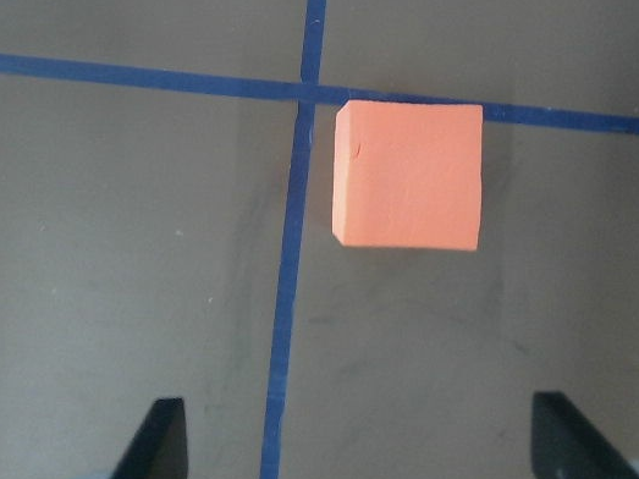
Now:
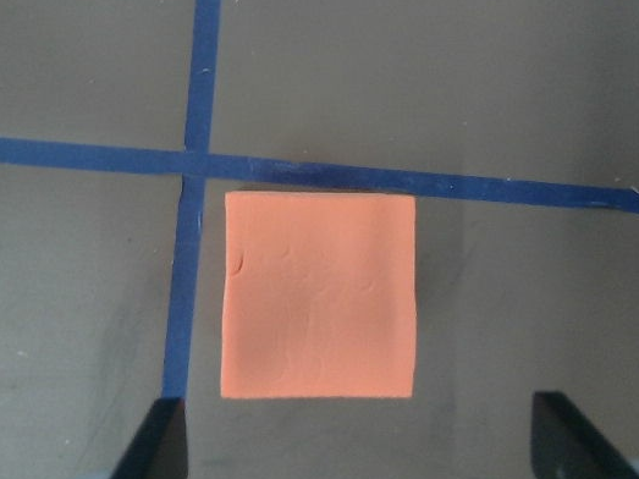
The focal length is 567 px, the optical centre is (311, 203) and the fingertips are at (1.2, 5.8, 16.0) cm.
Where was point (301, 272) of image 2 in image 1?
[401, 158]
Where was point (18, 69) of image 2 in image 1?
[178, 19]
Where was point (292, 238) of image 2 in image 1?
[395, 134]
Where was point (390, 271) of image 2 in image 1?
[464, 160]
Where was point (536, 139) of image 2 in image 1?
[572, 77]
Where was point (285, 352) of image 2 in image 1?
[388, 214]
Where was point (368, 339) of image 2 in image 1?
[447, 207]
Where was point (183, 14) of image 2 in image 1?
out of view
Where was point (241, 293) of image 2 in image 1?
[358, 171]
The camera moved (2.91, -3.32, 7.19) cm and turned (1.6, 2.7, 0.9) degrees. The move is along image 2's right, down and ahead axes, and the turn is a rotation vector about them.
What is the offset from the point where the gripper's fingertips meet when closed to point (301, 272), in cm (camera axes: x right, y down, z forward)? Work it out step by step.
In image 1: (401, 158)
Lens distortion: small
Corrected for the turn = (401, 158) rotated by (-1.6, -2.7, -0.9) degrees = (373, 173)
Parallax in y = 173 - 272 = -99 px
Pixels from centre = 173 - 203 = -30 px
Depth = (focal length * move down - pixels from centre * move ahead) / parallax = (567 * (-3.32) - (-30) * 7.19) / (-99) = (-1882.44 - (-215.7)) / (-99) = -1666.74 / (-99) = 16.8 cm
Right of the camera = (x - centre x) * depth / focal length = (301 - 311) * 16.8 / 567 = -0.3 cm
Down from the camera = (y - centre y) * depth / focal length = (272 - 203) * 16.8 / 567 = 2.0 cm
Offset = (right, down, depth) - fingertips = (-0.3, 2.0, 16.8) - (1.2, 5.8, 16.0) = (-1.5, -3.8, 0.8) cm
Between the fingers? no
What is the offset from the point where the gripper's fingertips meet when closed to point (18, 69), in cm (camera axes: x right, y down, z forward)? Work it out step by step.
In image 1: (178, 19)
Lens distortion: small
Corrected for the turn = (178, 19) rotated by (-1.6, -2.7, -0.9) degrees = (148, 37)
Parallax in x = 148 - 18 = 130 px
Pixels from centre = 148 - 311 = -163 px
Depth = (focal length * move right - pixels from centre * move ahead) / parallax = (567 * 2.91 - (-163) * 7.19) / 130 = (1649.97 - (-1171.97)) / 130 = 2821.94 / 130 = 21.7 cm
Right of the camera = (x - centre x) * depth / focal length = (18 - 311) * 21.7 / 567 = -11.2 cm
Down from the camera = (y - centre y) * depth / focal length = (69 - 203) * 21.7 / 567 = -5.1 cm
Offset = (right, down, depth) - fingertips = (-11.2, -5.1, 21.7) - (1.2, 5.8, 16.0) = (-12.4, -10.9, 5.7) cm
Between the fingers? no
